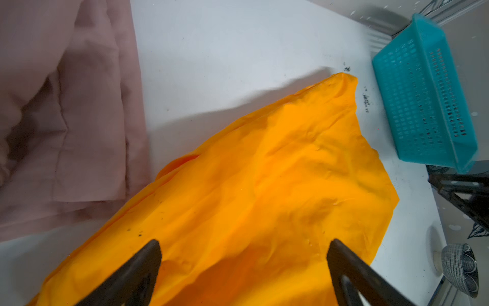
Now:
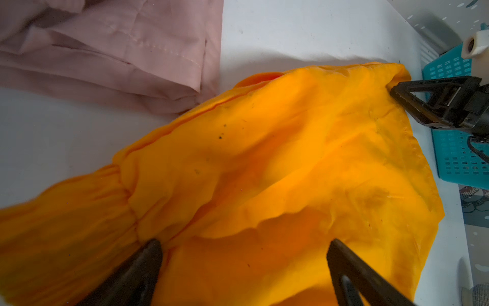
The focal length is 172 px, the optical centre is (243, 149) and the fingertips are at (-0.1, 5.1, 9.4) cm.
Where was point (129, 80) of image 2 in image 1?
[65, 204]
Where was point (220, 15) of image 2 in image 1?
[142, 109]
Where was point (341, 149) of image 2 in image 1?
[281, 178]
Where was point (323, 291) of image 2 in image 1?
out of view
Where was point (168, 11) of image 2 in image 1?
[87, 135]
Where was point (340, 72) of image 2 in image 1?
[258, 126]
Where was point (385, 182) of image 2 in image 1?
[330, 192]
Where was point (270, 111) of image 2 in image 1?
[185, 195]
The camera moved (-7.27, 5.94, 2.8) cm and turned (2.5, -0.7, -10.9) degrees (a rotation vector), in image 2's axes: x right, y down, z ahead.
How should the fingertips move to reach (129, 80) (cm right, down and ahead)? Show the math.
In image 1: (65, 204)
Lens distortion: small, but non-square pixels can throw off triangulation
Depth by eye ≈ 10.8 cm
Right of the camera ≈ -7.2 cm
Down from the camera ≈ -4.0 cm
From the fingertips = (right, down, depth) - fingertips = (-7.2, -4.0, 10.8) - (-0.1, 5.1, 9.4) = (-7.1, -9.1, 1.4) cm
Between the fingers? no
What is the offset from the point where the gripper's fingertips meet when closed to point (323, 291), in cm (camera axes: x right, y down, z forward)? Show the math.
In image 1: out of view, so can't triangulate
Depth by eye ≈ 13.9 cm
Right of the camera ≈ 6.5 cm
Down from the camera ≈ 10.8 cm
From the fingertips = (right, down, depth) - fingertips = (6.5, 10.8, 13.9) - (-0.1, 5.1, 9.4) = (6.6, 5.7, 4.5) cm
Between the fingers? no
